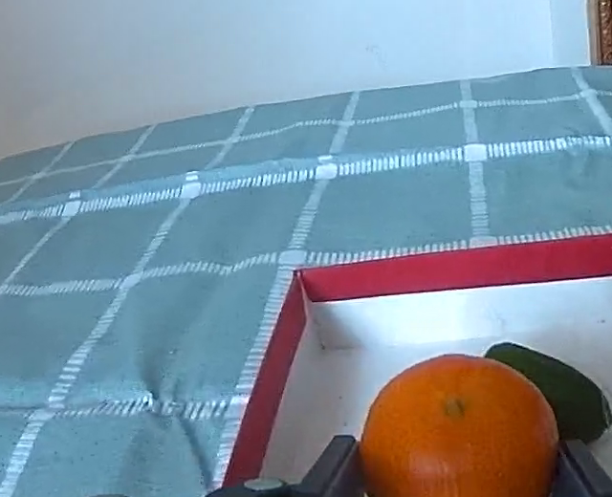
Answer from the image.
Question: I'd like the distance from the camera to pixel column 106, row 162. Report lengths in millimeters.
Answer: 558 millimeters

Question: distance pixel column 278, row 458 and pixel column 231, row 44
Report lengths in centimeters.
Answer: 65.3 centimeters

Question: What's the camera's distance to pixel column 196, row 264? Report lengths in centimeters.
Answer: 36.2 centimeters

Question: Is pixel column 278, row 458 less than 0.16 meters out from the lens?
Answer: nope

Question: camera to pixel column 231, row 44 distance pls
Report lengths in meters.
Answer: 0.785 meters

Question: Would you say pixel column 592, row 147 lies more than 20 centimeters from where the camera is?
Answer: yep

